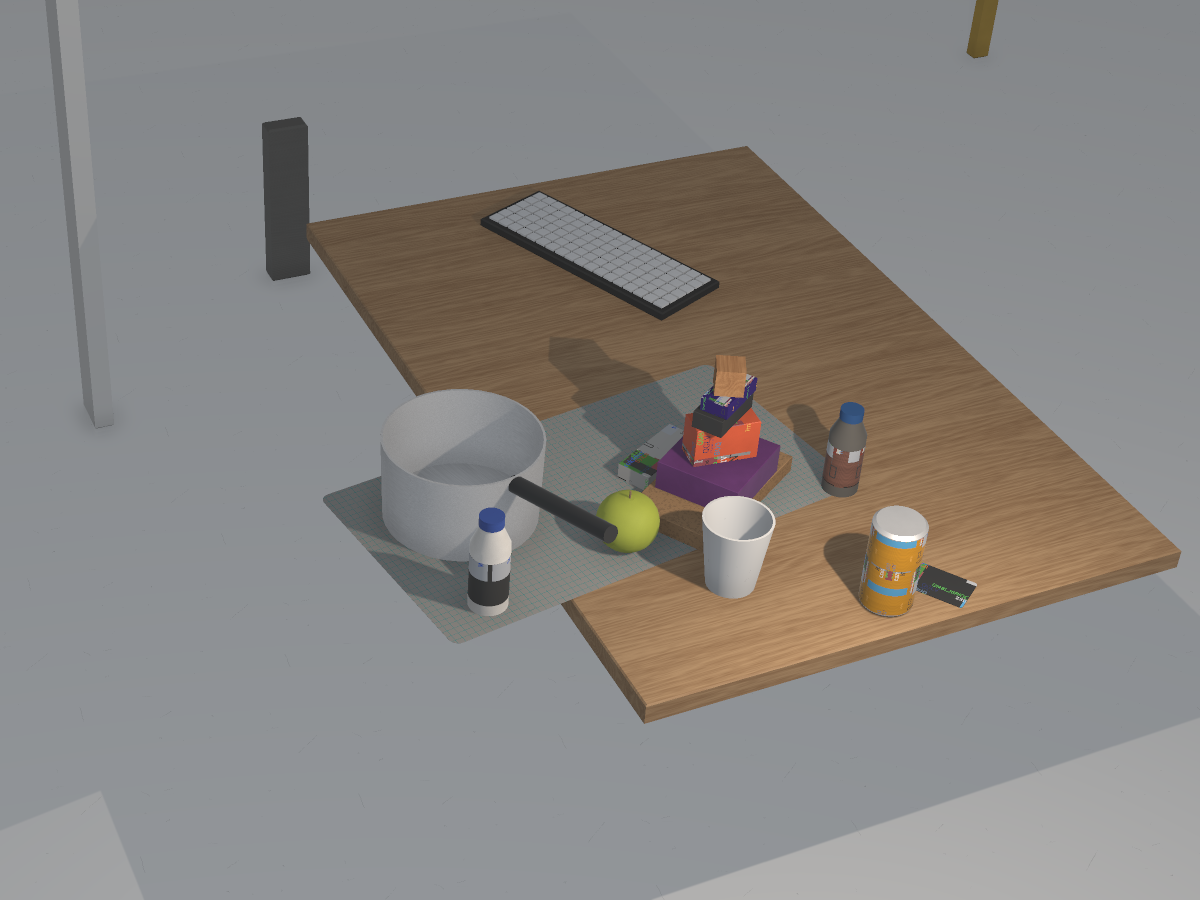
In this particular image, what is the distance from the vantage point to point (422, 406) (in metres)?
2.582

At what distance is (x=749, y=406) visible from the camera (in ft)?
8.479

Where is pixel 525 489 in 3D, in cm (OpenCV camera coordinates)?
(-8.7, 4.6, 243.3)

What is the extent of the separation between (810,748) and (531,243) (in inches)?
36.90

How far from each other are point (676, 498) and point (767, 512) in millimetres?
163

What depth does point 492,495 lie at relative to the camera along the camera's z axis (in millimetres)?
2449

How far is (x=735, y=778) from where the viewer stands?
3.280m

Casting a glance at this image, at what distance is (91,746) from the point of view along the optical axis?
3.240m

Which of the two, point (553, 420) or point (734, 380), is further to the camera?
point (553, 420)

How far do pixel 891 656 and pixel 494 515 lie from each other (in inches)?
53.22

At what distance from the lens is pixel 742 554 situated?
2428 millimetres

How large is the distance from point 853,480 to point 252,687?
1.195m

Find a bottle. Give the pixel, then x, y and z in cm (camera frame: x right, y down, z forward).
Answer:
[845,452], at (30.8, 0.3, 261.4)

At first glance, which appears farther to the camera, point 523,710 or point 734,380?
point 523,710

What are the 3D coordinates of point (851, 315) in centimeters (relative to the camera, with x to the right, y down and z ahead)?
(36.3, -19.4, 300.8)

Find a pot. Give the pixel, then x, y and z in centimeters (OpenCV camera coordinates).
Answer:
(467, 455), at (-16.8, 0.7, 264.5)

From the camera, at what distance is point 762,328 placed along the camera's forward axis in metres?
2.964

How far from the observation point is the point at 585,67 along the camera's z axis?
5264 mm

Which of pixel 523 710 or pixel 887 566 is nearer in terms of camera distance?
pixel 887 566
